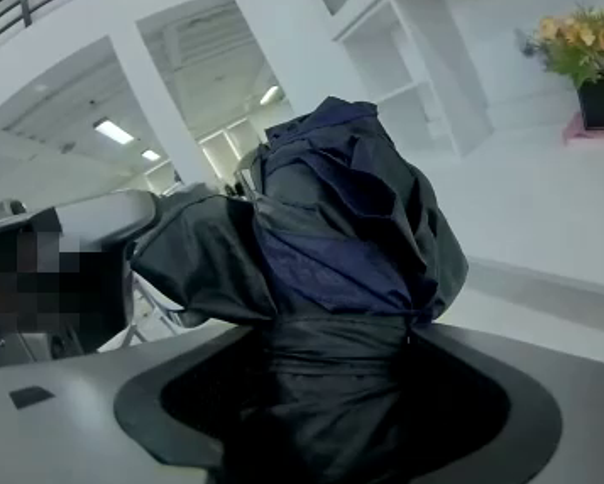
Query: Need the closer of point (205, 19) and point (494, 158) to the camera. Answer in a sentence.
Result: It's point (494, 158).
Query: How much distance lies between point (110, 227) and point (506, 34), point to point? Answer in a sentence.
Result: I'd say 90.8 cm.
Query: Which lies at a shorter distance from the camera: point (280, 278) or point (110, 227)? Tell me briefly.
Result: Point (280, 278), it seems.
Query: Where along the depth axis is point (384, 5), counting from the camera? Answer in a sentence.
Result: That's 48.2 cm.
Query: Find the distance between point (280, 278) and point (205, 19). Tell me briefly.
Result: Looks like 263.5 cm.
